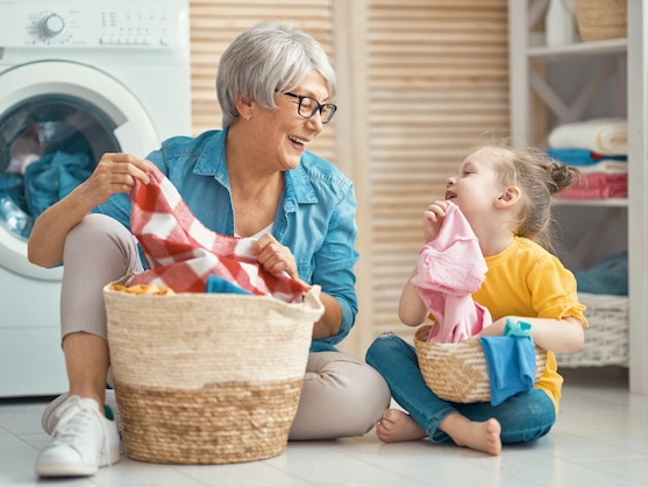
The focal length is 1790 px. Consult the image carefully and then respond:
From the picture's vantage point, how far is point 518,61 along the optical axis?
486 cm

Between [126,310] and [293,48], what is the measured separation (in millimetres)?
664

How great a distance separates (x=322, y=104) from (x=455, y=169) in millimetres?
1890

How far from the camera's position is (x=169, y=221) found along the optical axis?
2977 millimetres

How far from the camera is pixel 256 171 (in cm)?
336

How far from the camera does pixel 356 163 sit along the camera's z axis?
16.3ft

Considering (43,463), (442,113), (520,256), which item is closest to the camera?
(43,463)

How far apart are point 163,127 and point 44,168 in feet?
0.94

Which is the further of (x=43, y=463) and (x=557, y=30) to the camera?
(x=557, y=30)

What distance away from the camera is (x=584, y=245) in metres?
5.00

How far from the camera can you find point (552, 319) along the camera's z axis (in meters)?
3.14

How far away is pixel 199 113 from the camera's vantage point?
471 centimetres

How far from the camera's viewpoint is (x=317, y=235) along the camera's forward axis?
133 inches

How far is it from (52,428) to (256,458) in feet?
1.26

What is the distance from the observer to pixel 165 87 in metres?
4.12

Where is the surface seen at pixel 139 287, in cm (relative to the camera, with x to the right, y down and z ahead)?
(-29, 7, 284)

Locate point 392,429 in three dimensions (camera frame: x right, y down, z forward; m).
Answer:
(0.12, 0.33, 3.22)

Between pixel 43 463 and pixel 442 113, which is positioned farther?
pixel 442 113

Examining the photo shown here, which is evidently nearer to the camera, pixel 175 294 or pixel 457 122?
pixel 175 294

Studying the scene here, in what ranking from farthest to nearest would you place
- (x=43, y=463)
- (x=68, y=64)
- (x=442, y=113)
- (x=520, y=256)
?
1. (x=442, y=113)
2. (x=68, y=64)
3. (x=520, y=256)
4. (x=43, y=463)

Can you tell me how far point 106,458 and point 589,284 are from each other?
1910 millimetres

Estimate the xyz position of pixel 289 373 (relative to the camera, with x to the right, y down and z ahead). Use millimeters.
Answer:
(-57, 211, 2913)

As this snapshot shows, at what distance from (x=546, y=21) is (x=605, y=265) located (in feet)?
2.22
